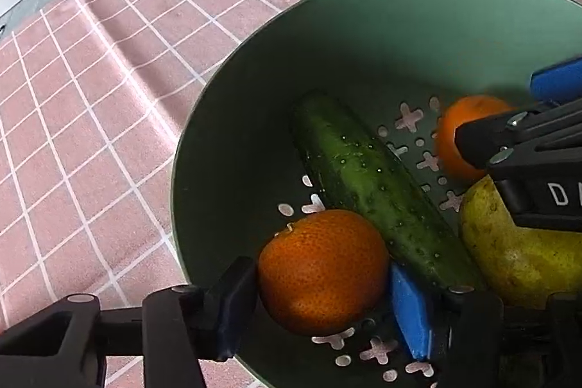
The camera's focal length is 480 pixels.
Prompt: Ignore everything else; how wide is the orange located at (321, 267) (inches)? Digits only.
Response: 1.6

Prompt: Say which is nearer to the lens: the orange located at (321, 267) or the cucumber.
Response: orange

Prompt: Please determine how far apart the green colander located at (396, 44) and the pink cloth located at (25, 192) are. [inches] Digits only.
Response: 10.4

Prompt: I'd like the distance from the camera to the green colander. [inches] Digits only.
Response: 9.3

